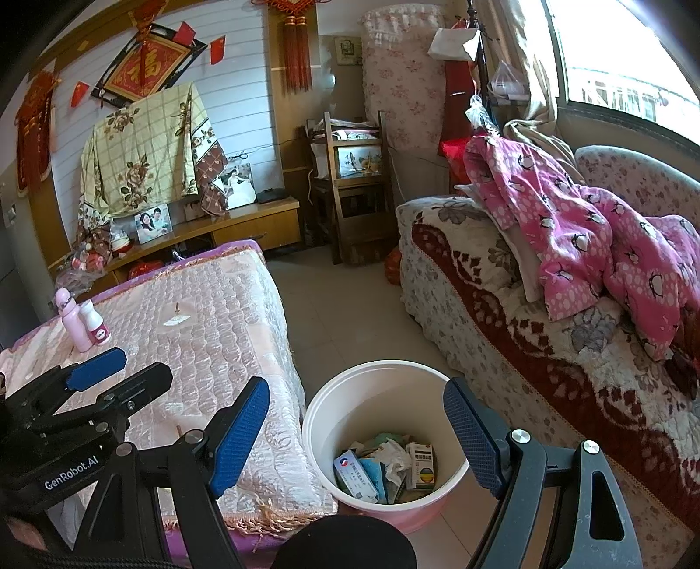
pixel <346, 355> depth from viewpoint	1032 millimetres.
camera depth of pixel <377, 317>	1192 millimetres.
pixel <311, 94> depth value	1392 millimetres.
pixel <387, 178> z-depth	1459 millimetres.
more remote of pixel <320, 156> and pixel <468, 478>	Pixel <320, 156>.
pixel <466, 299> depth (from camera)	645 millimetres.
